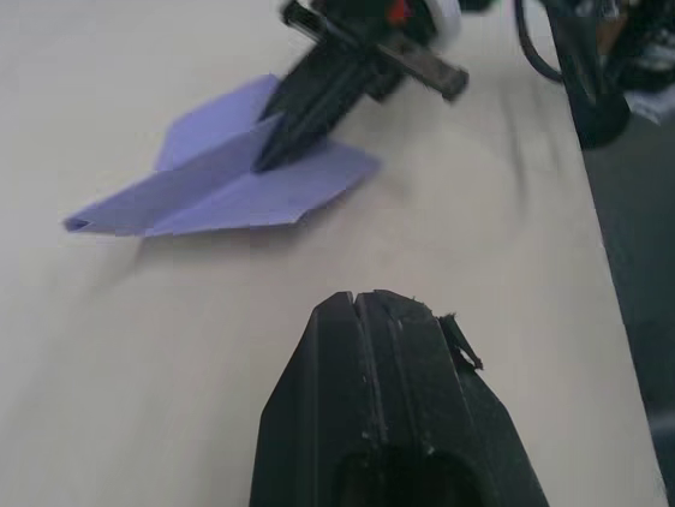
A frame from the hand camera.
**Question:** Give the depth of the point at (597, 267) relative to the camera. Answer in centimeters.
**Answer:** 22

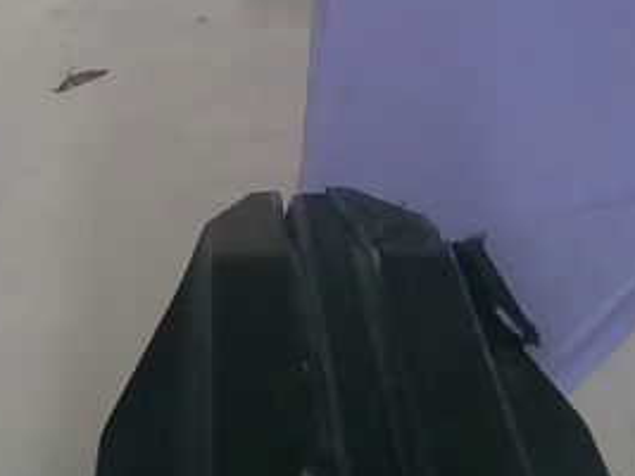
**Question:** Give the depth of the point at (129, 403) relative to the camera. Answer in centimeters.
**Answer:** 7

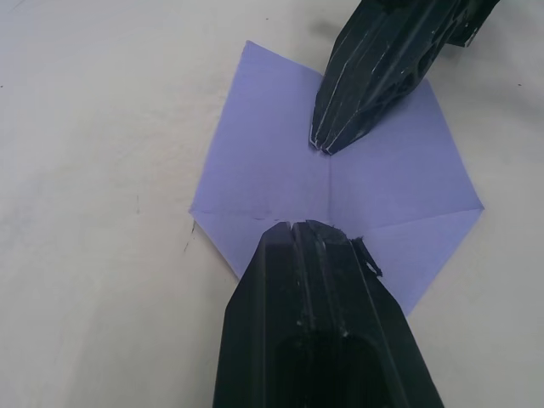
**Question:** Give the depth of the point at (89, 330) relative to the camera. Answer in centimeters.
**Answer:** 10

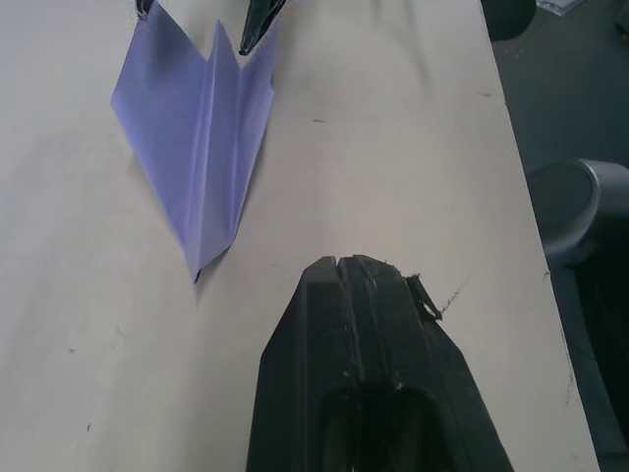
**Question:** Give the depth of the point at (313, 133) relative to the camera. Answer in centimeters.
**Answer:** 20

